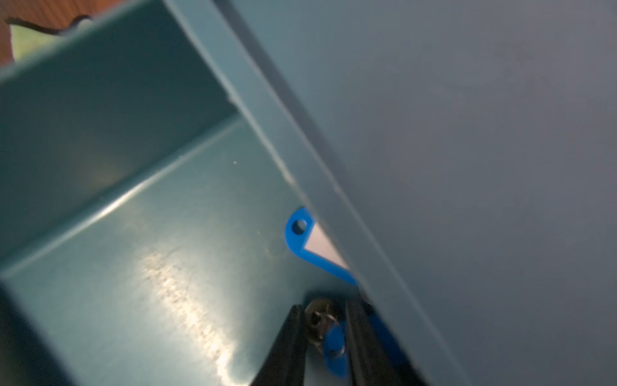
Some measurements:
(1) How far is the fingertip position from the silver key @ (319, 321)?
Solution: About 0.2 cm from the silver key @ (319, 321).
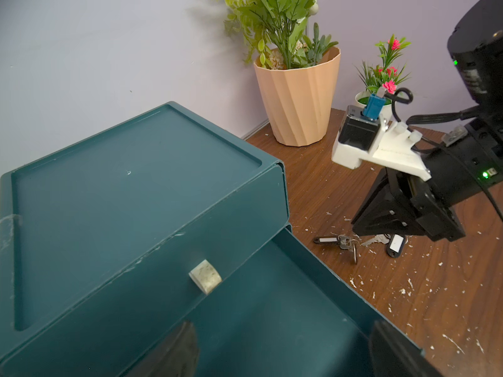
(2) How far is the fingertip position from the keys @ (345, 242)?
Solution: About 29.4 cm from the keys @ (345, 242).
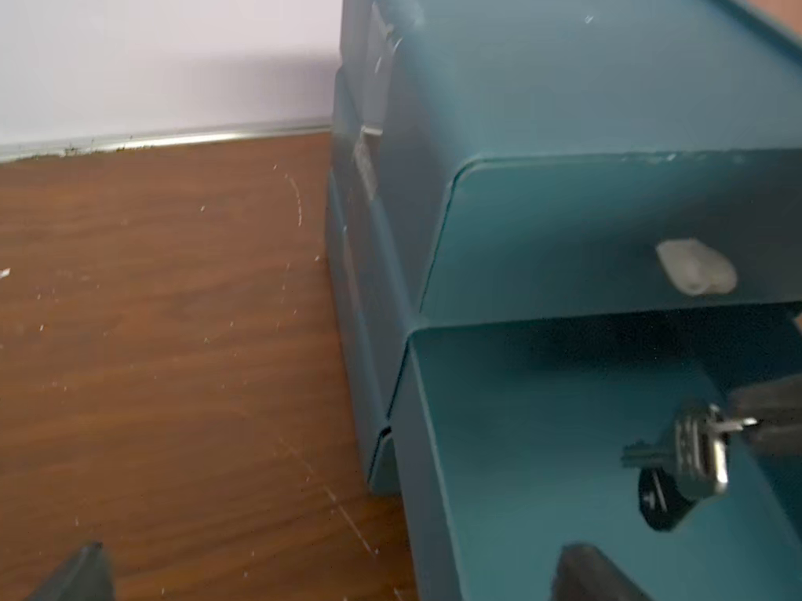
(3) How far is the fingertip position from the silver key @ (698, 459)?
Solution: About 10.4 cm from the silver key @ (698, 459).
